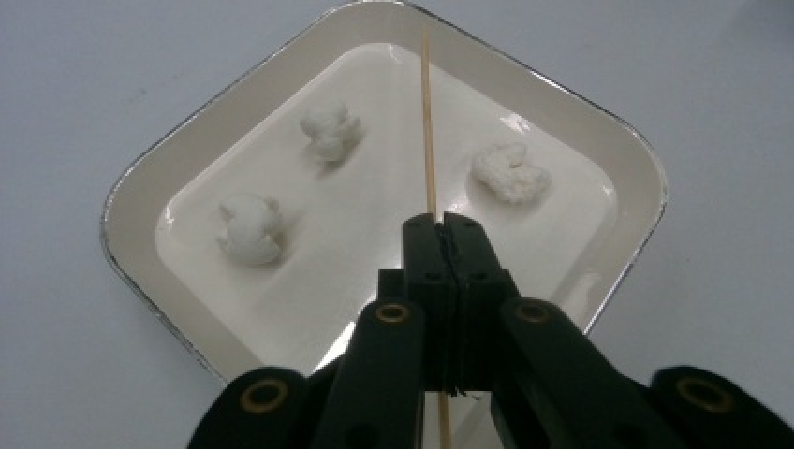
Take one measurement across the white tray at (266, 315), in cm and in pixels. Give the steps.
Real span ≈ 18.5 cm
Opposite edges: (104, 223), (643, 140)
Span in the image = √((643 - 104)² + (223 - 140)²) = 545 px
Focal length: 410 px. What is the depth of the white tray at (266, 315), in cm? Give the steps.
Depth = focal length · real span / span in the image = 410 · 18.5 / 545 = 13.9 cm
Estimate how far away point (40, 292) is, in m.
0.142
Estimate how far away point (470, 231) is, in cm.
9.7
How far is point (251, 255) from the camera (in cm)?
13.3
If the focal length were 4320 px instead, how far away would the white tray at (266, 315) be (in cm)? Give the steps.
Depth = focal length · real span / span in the image = 4320 · 18.5 / 545 = 146.6 cm
